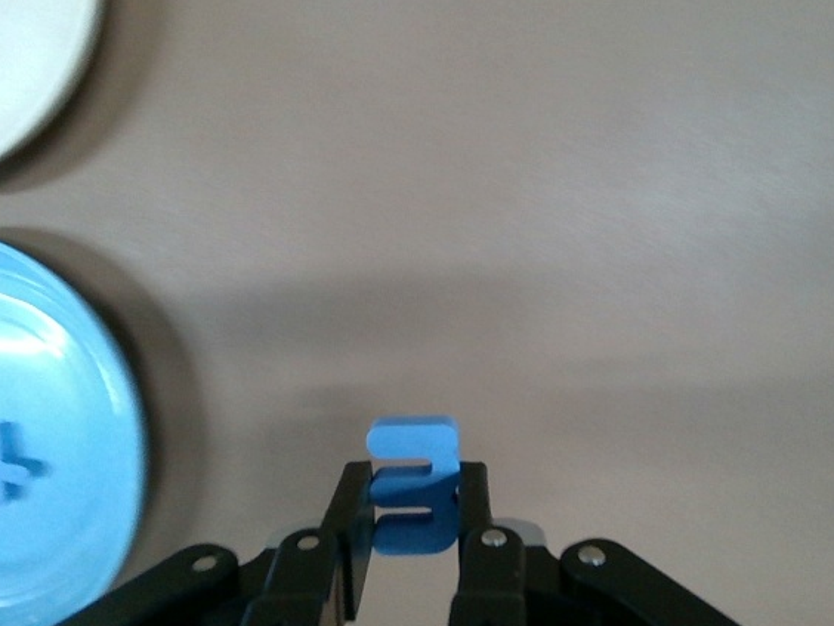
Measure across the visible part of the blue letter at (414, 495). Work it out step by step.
True span ≈ 3.4 cm
Edge pixels: (414, 418), (414, 554)
Apparent span = 554 - 418 = 136 px
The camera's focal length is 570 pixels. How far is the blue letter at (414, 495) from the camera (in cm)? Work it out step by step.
Distance from the camera = focal length · true span / apparent span = 570 · 3.4 / 136 = 14.2 cm
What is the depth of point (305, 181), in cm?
26.3
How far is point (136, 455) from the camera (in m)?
0.266
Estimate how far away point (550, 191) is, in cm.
25.6
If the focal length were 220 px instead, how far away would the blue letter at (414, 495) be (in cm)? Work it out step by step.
Distance from the camera = focal length · true span / apparent span = 220 · 3.4 / 136 = 5.5 cm
